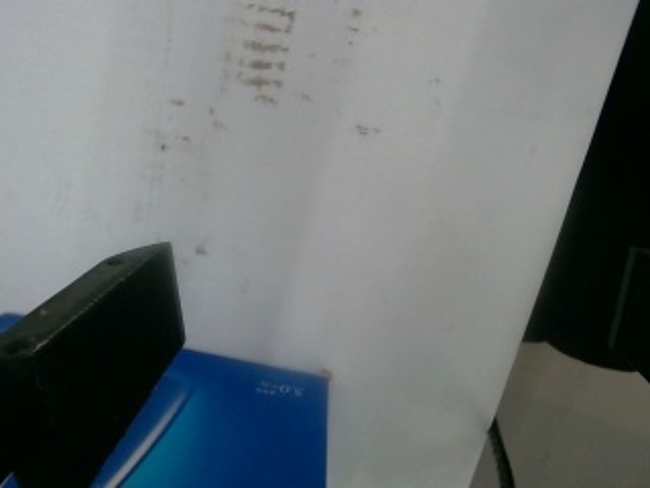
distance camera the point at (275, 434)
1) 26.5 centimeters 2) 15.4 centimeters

1

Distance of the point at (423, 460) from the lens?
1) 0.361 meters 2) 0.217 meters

1

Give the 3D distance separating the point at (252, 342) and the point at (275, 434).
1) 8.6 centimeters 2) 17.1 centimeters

1

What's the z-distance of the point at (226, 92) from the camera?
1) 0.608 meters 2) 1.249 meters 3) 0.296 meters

3

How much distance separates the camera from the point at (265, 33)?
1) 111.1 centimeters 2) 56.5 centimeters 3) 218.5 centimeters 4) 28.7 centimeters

4

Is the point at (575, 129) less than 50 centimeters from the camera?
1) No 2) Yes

2

